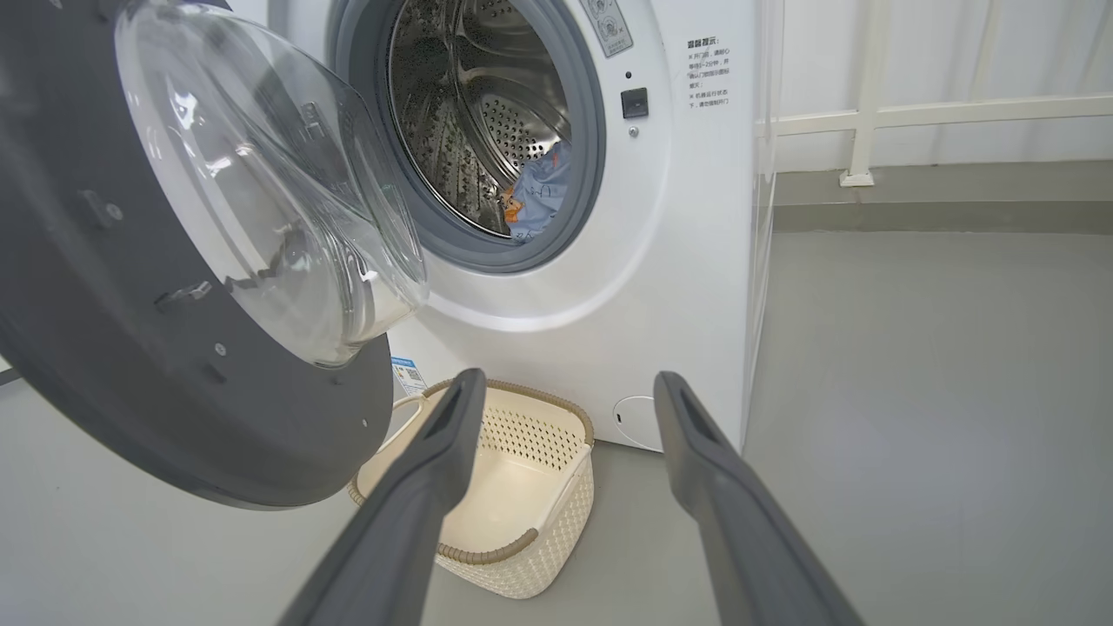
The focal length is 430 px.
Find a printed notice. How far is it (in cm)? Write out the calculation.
Pixel: (709, 55)
Opposite edges: (687, 73), (729, 73)
Span in pixels = 729 - 687 = 42 px
True span: about 2.9 cm
Distance = focal length * true span / span in pixels = 430 * 2.9 / 42 = 29.7 cm
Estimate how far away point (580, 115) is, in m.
0.37
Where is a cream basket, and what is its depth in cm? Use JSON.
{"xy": [539, 444], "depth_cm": 59.7}
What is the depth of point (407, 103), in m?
0.56
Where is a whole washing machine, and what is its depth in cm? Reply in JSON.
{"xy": [596, 305], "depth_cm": 47.5}
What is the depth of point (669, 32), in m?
0.30
